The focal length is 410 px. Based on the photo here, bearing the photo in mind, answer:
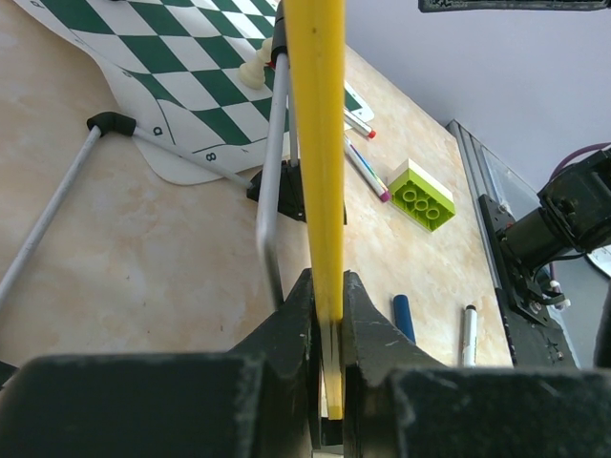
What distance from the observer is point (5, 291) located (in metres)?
0.16

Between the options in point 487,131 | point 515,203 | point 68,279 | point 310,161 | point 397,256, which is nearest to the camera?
point 310,161

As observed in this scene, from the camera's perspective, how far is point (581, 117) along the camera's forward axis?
689 millimetres

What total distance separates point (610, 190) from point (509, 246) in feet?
0.40

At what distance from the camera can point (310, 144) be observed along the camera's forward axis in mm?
64

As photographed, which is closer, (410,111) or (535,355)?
(535,355)

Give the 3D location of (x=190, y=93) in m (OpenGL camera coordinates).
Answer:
(-0.082, 0.098, -0.302)

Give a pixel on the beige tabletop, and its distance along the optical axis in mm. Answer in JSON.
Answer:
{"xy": [138, 267], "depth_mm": 203}

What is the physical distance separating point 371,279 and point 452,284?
0.379ft

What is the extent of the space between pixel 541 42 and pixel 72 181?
688 millimetres

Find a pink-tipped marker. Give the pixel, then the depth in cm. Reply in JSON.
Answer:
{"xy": [366, 170], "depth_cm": 39.5}

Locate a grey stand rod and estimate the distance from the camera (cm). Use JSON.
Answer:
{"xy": [38, 229], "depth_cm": 18.5}

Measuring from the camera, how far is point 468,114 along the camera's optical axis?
71.0cm

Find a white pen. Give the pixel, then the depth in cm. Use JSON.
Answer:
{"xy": [469, 334], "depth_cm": 33.3}

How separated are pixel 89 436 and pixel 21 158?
0.21 m

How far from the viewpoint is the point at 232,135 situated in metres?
0.30

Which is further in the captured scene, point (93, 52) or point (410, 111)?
point (410, 111)

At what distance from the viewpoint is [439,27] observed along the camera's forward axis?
62.3 cm

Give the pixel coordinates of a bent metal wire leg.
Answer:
[270,191]

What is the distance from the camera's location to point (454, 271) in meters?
0.40

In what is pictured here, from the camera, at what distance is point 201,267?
0.738ft

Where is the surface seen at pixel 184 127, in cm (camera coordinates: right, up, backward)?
(-7.9, 6.7, -27.7)
